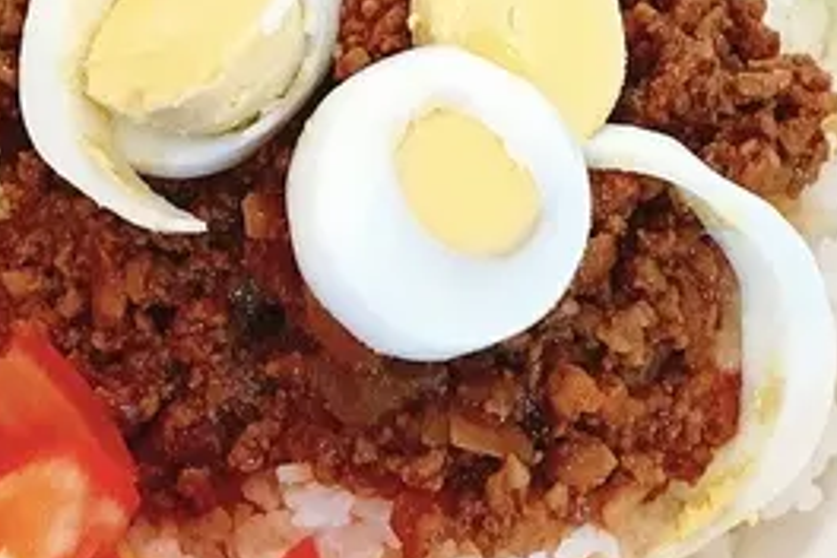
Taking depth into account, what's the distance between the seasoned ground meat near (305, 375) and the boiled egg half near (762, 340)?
6.6 centimetres
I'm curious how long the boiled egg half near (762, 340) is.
5.3 centimetres
